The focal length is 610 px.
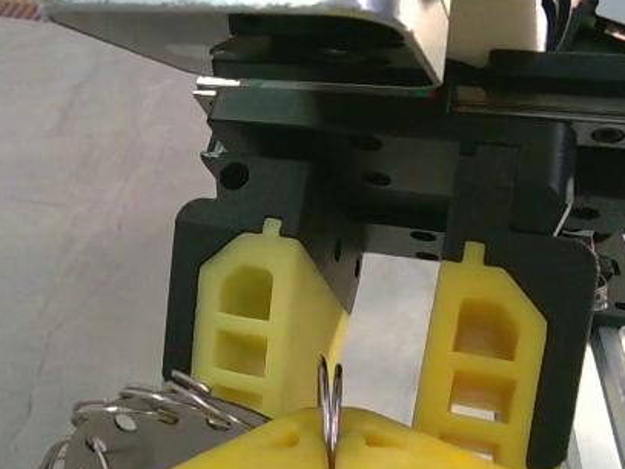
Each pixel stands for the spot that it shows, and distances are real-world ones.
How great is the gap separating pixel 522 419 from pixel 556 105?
5.6 cm

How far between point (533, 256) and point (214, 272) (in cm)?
5.9

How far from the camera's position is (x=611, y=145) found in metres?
0.113

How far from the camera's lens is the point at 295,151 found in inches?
4.89

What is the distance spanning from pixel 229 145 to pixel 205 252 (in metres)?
0.025

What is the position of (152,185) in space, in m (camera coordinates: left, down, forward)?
(0.118, -0.036, 0.448)

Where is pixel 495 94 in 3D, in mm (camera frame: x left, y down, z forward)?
(-35, -27, 113)

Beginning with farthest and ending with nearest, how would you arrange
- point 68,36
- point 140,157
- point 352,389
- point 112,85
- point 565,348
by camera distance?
point 68,36
point 112,85
point 140,157
point 352,389
point 565,348

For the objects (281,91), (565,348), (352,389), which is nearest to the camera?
(565,348)

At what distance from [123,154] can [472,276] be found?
0.417m

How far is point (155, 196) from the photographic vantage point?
1.439ft

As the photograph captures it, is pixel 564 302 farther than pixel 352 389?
No

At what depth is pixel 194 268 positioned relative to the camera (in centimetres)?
11.9

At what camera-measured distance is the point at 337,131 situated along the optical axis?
0.113 metres

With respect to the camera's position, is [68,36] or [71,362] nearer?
[71,362]

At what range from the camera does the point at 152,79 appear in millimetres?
570

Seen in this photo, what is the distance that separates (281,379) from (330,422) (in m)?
0.030

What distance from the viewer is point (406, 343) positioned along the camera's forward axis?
13.73 inches

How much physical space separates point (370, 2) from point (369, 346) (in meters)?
0.305

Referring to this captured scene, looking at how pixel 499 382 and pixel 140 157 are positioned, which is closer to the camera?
pixel 499 382

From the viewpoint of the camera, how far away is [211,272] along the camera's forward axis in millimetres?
118

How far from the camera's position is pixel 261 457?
0.247 ft

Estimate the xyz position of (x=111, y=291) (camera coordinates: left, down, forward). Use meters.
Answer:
(0.122, 0.034, 0.369)
